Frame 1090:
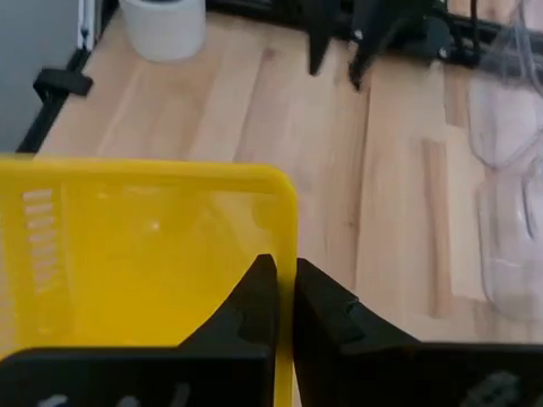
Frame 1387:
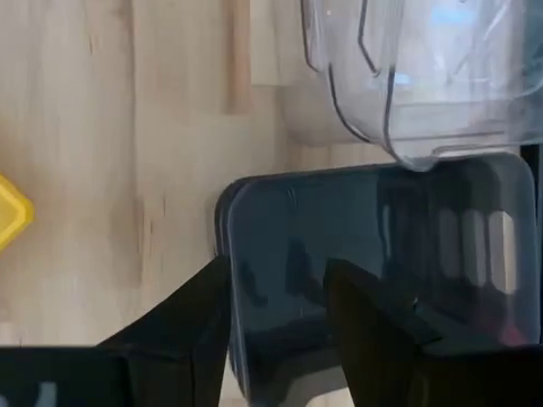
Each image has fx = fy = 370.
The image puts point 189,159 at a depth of 0.294 m.
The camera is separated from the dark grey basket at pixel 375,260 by 0.327 m.
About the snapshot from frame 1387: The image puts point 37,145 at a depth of 0.258 m.
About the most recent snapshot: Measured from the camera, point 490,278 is 0.272 m away.
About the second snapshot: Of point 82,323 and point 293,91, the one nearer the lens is point 82,323.
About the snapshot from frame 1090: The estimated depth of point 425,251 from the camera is 0.370 m.
